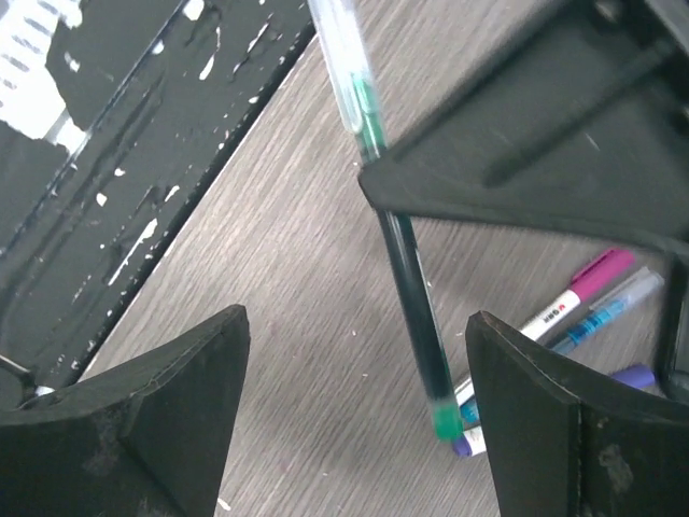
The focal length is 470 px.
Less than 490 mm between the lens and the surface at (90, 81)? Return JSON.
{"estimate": true}

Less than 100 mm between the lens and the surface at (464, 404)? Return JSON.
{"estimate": false}

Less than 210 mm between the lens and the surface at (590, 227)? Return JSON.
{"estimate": true}

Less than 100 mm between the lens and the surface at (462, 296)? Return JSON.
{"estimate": false}

